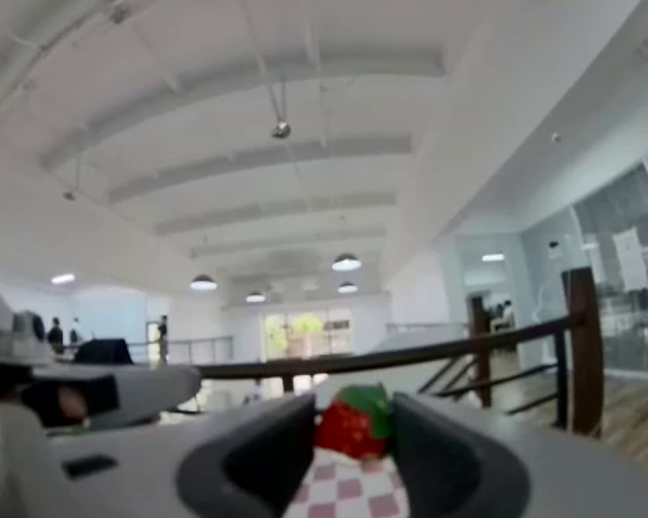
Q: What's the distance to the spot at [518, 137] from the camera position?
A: 45.8 inches
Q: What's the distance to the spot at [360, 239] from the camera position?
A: 231.4 inches
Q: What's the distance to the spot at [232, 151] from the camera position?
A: 132.8 inches
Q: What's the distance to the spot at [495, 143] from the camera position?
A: 56.4 inches
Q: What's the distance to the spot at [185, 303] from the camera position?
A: 206.2 inches
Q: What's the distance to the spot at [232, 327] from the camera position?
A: 218.6 inches
